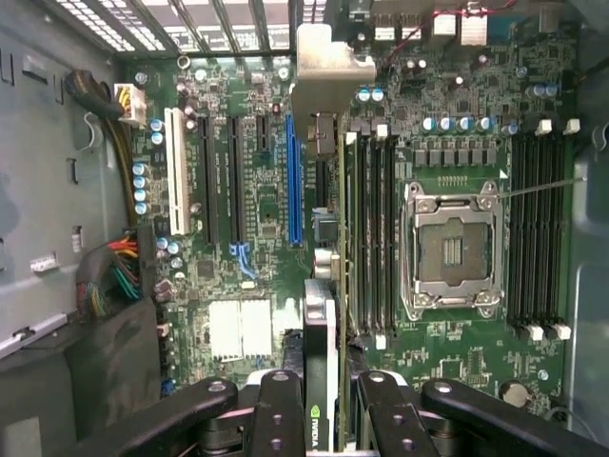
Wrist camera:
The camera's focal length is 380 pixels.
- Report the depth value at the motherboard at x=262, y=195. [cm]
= 27.1
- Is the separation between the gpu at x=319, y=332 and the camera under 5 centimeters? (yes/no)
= No.
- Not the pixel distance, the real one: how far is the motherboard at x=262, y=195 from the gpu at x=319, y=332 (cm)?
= 15.9
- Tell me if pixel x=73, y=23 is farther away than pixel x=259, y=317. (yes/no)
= No.
